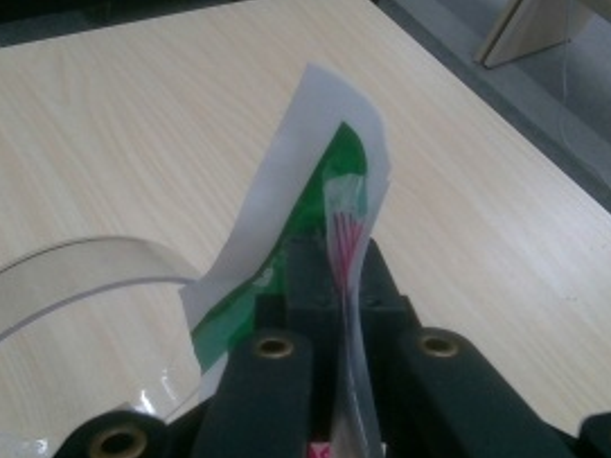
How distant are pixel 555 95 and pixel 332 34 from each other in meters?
1.384

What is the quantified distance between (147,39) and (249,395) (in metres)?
0.428

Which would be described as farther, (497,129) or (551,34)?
(551,34)

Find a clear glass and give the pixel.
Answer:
(43, 335)

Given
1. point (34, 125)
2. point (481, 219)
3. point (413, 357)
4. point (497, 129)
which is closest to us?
point (413, 357)

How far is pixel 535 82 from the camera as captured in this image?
162.5cm

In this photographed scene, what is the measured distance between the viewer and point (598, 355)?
34.6cm

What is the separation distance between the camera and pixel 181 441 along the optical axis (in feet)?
0.192

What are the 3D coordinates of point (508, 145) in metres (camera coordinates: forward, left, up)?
(0.452, -0.182, 0.075)

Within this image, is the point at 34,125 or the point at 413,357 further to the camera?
the point at 34,125

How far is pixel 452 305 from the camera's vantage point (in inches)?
13.40

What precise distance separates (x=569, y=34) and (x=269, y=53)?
1682 millimetres

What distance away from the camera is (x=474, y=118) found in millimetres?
464

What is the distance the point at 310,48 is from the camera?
18.38 inches

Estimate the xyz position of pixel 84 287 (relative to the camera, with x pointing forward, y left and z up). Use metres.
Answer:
(0.100, 0.046, -0.012)

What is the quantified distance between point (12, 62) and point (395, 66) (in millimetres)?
337

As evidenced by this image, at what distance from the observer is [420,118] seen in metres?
0.446

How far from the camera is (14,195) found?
1.015 ft
